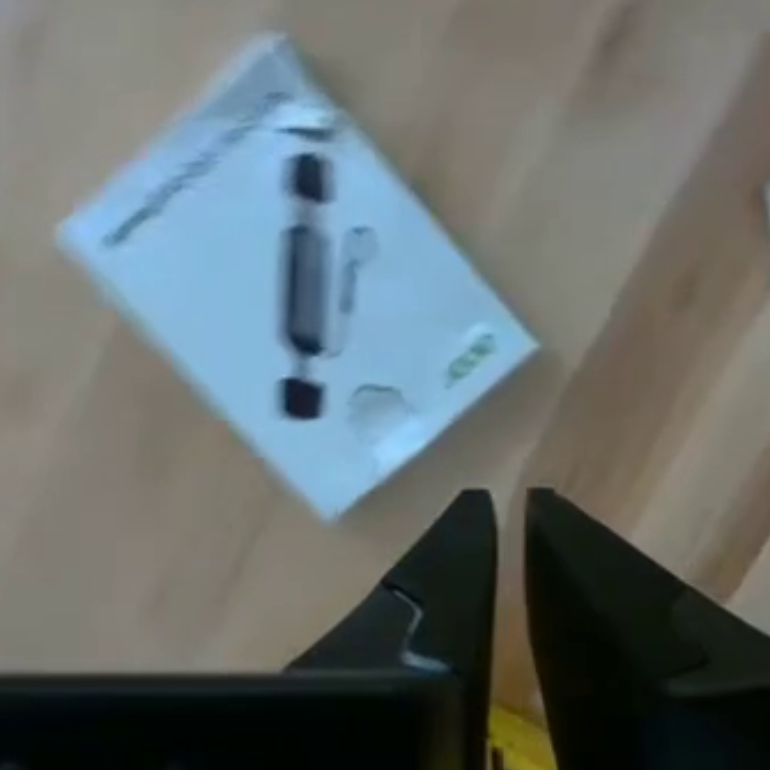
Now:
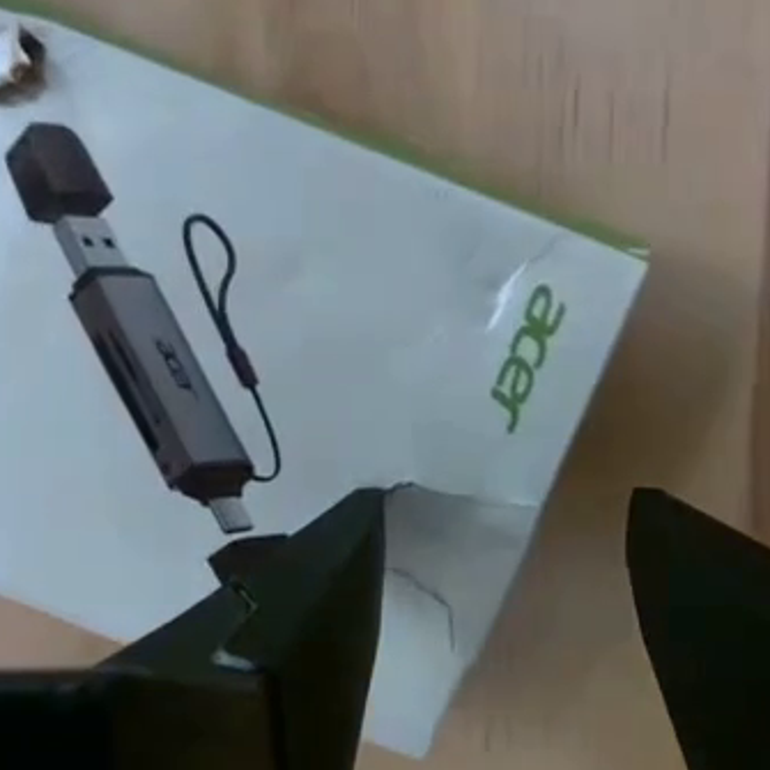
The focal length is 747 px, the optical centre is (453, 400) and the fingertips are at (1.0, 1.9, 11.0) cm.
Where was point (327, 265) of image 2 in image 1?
[407, 280]
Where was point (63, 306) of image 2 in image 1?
[274, 233]
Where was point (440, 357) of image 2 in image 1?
[433, 341]
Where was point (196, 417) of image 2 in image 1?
[316, 311]
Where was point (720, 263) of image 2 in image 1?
[564, 357]
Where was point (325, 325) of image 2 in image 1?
[394, 299]
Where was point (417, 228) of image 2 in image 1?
[452, 279]
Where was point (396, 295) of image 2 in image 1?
[430, 302]
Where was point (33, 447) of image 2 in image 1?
[227, 285]
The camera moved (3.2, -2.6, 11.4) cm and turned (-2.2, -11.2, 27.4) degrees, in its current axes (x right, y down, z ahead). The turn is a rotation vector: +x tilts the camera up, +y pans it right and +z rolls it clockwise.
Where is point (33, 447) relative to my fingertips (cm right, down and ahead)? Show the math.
In image 1: (227, 285)
Lens distortion: small
Without the rotation = (227, 285) rotated by (2.2, 11.2, -27.4) degrees = (341, 341)
Disparity in x = 341 - 33 = 308 px
Pixels from centre = 341 - 453 = -112 px
Depth = (focal length * move right - pixels from centre * move ahead) / disparity = (747 * 3.2 - (-112) * 11.4) / 308 = (2390.4 - (-1276.8)) / 308 = 3667.2 / 308 = 11.9 cm
Right of the camera = (x - centre x) * depth / focal length = (33 - 453) * 11.9 / 747 = -6.7 cm
Down from the camera = (y - centre y) * depth / focal length = (447 - 400) * 11.9 / 747 = 0.7 cm
Offset = (right, down, depth) - fingertips = (-6.7, 0.7, 11.9) - (1.0, 1.9, 11.0) = (-7.7, -1.2, 0.9) cm
Would closing now pinch that exact spot? no
